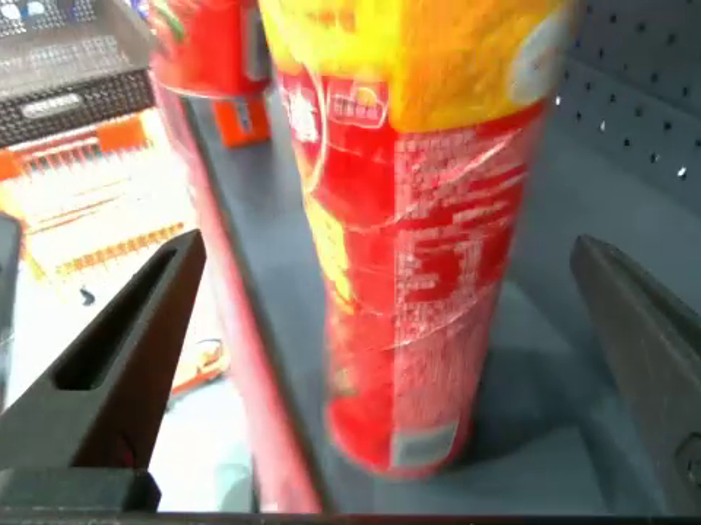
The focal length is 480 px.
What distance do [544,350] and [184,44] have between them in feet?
0.83

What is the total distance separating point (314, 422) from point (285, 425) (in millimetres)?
14

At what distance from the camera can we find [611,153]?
37.7 cm

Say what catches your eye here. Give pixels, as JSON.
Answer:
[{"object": "orange cart", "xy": [53, 190]}]

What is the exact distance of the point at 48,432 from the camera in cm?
6.7

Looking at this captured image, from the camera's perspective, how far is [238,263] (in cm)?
30.6

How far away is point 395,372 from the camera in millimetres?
153

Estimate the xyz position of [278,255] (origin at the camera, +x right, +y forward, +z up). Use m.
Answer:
(-0.047, 0.313, 0.004)

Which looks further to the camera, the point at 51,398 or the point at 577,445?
the point at 577,445

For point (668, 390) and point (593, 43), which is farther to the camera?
point (593, 43)

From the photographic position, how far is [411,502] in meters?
0.20

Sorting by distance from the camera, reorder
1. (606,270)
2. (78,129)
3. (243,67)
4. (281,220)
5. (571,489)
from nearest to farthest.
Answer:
(606,270) → (571,489) → (243,67) → (281,220) → (78,129)

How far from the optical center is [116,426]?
7.5cm

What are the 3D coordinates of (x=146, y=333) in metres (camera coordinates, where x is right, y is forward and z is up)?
(-0.037, 0.088, -0.013)

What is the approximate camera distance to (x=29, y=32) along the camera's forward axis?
1010 millimetres

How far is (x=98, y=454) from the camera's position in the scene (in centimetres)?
7.0

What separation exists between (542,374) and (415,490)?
9.2cm

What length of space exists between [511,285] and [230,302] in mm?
172
